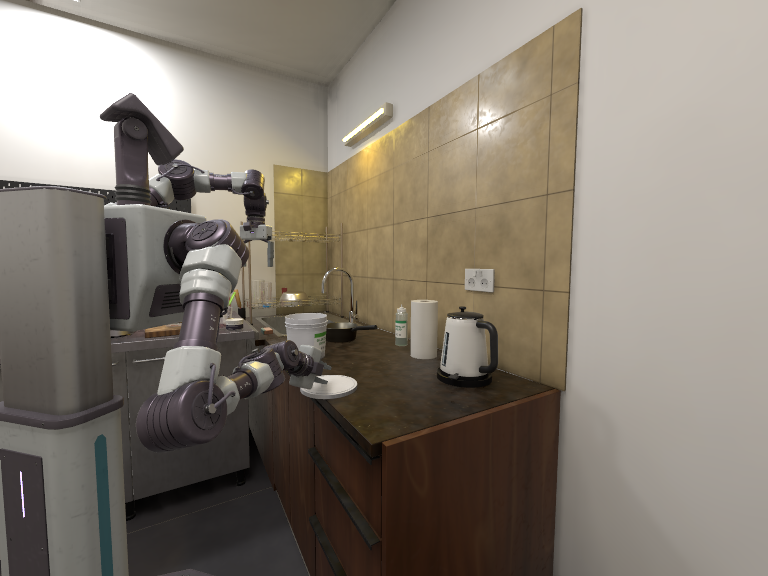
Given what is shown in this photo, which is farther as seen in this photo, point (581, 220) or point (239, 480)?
point (239, 480)

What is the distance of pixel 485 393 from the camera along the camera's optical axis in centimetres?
99.0

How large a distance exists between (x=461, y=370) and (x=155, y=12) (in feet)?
7.999

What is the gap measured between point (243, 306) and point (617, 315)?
7.041ft

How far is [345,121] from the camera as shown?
2.315 meters

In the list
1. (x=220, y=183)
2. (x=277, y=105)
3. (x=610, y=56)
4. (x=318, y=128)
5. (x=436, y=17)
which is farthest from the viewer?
(x=318, y=128)

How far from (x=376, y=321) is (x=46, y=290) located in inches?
61.13

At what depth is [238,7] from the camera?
178.2 cm

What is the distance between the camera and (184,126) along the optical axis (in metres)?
2.126

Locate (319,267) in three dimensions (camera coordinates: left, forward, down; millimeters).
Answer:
(510, 2633, -162)

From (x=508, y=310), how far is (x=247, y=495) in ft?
5.228

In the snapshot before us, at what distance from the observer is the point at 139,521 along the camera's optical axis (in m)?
1.527

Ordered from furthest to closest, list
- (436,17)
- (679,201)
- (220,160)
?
(220,160)
(436,17)
(679,201)

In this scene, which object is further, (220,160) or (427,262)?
(220,160)

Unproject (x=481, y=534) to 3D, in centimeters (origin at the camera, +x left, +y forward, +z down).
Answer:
(-25.6, 87.3, 64.6)

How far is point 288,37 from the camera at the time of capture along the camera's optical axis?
2016 mm

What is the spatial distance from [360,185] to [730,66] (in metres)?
1.696

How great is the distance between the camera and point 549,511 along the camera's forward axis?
3.366 feet

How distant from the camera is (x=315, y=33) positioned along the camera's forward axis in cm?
198.0

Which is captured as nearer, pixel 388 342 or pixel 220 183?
pixel 220 183

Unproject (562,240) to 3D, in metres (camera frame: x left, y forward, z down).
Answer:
(-0.535, 0.998, -0.142)

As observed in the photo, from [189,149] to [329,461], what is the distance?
212.3cm

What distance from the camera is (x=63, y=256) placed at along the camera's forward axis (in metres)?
0.561
